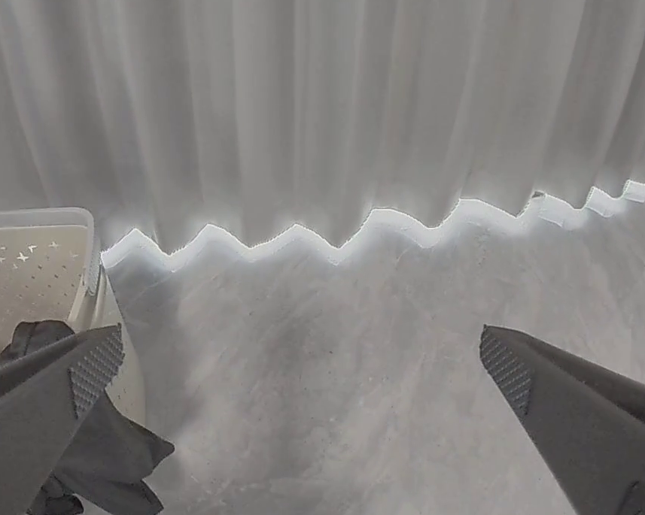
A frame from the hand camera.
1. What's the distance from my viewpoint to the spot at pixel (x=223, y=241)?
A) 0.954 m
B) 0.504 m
A)
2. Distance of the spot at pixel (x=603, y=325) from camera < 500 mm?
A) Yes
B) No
B)
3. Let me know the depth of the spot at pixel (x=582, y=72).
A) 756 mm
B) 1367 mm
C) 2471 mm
A)
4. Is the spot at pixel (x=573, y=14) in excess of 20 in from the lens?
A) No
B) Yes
B)
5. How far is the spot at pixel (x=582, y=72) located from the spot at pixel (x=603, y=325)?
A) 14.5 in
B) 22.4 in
B)
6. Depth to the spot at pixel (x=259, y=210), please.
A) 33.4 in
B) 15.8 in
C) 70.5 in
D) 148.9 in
A)
